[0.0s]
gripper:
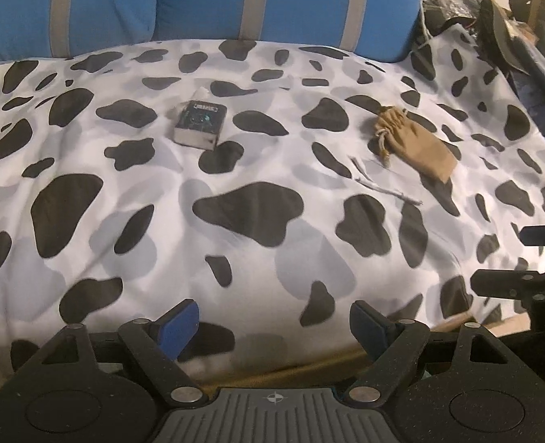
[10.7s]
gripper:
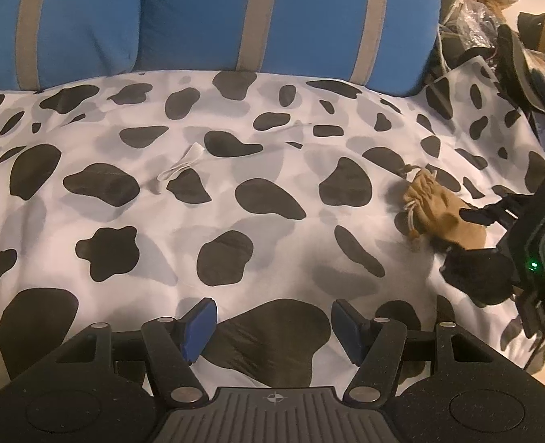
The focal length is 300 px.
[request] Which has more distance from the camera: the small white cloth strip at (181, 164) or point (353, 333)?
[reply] The small white cloth strip at (181, 164) is the more distant one.
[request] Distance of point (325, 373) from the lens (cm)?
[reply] Its depth is about 20.8 centimeters.
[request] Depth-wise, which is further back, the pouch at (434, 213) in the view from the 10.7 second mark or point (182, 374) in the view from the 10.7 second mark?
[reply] Farther: the pouch at (434, 213) in the view from the 10.7 second mark
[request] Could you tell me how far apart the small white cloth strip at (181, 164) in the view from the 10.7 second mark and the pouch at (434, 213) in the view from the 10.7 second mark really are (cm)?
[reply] Estimated: 30.1 centimeters.
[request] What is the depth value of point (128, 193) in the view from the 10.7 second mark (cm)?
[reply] 28.2 centimeters from the camera.
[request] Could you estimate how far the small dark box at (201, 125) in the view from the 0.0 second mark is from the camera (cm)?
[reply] Roughly 32.3 centimeters from the viewpoint.
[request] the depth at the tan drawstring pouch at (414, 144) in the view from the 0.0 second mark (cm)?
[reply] Roughly 37.9 centimeters from the viewpoint.
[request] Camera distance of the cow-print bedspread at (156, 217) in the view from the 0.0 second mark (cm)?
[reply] Roughly 25.5 centimeters.
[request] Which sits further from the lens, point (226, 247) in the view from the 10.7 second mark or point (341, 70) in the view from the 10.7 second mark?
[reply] Point (341, 70) in the view from the 10.7 second mark is deeper.
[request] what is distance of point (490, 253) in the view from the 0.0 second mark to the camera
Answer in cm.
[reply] Maybe 32.4 centimeters.
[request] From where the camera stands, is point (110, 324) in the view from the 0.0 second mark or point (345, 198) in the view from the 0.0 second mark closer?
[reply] The closer one is point (110, 324) in the view from the 0.0 second mark.
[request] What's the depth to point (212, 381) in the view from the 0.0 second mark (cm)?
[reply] Its depth is about 21.5 centimeters.
